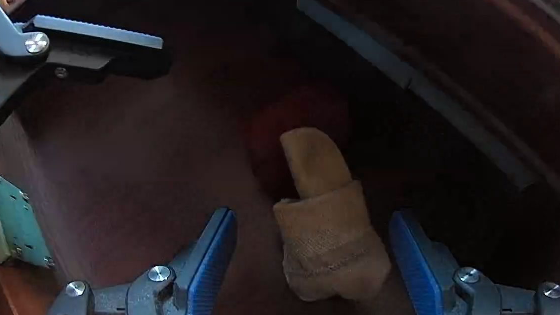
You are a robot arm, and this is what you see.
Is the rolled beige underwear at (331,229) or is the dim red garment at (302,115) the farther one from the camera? The dim red garment
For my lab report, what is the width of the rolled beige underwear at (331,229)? 4.3 cm
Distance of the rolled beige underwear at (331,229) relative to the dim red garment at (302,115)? 7.0 cm
